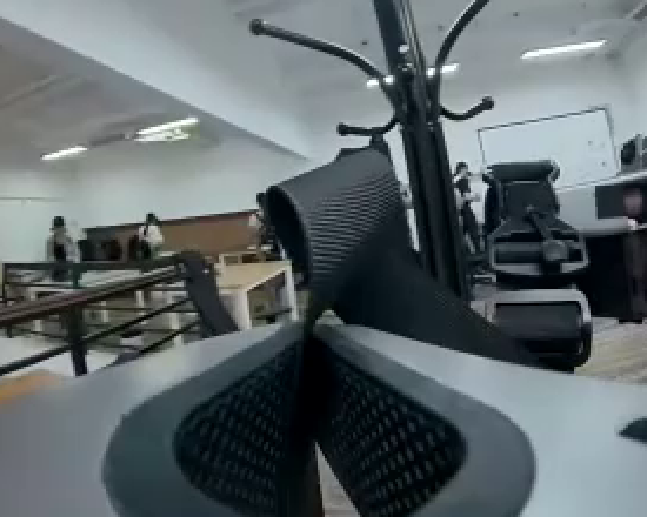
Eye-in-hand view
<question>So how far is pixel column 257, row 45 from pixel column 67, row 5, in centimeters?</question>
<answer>284.2 cm.</answer>
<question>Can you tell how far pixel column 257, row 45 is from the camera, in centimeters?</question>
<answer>364.1 cm.</answer>
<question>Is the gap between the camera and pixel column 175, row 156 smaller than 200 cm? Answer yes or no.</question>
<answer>No.</answer>
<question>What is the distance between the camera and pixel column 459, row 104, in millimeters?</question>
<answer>4504 mm.</answer>
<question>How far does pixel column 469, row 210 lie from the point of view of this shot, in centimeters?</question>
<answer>411.6 cm.</answer>
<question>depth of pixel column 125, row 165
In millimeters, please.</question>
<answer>5434 mm.</answer>
